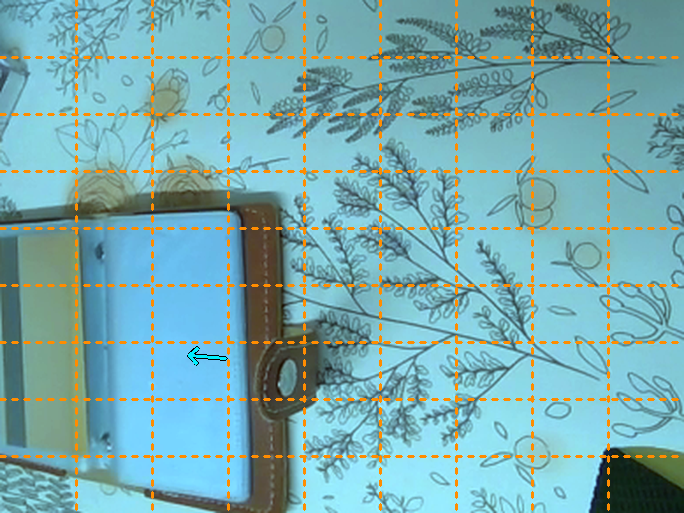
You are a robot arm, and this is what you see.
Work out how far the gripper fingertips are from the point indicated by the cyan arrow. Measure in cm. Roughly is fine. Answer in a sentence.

The gap is 14 centimetres.

